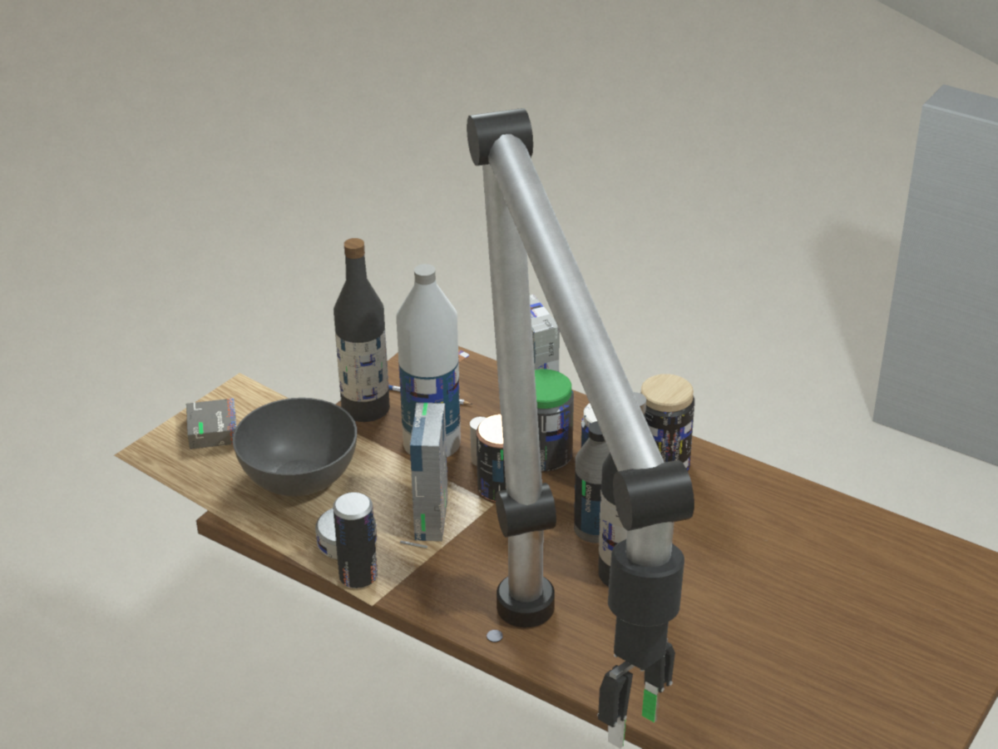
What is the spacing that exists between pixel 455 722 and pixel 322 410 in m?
0.974

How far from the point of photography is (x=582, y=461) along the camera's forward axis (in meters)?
2.285

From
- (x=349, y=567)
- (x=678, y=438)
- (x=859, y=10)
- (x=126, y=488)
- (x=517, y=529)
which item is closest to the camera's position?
(x=517, y=529)

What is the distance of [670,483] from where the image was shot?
1636 millimetres

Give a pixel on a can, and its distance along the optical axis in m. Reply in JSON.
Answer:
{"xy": [355, 540], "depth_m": 2.224}

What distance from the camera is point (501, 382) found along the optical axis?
205.8 centimetres

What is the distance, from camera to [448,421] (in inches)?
97.33

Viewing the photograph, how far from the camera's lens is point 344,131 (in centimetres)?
515.8

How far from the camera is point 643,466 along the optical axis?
1.653 metres

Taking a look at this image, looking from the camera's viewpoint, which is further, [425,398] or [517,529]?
[425,398]

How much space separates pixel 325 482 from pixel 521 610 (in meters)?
0.371

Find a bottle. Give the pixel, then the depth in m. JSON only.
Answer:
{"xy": [428, 355], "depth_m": 2.389}

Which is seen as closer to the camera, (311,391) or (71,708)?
(71,708)

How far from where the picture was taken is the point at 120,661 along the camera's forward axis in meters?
3.368

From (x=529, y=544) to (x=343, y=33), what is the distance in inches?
152.42

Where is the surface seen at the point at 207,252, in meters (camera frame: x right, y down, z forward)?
(-0.804, -0.336, 4.601)

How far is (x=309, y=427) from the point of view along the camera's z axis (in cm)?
251.2

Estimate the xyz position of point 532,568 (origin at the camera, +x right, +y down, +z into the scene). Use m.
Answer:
(0.044, 0.253, 2.177)

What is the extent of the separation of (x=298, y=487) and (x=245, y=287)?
2.157 meters
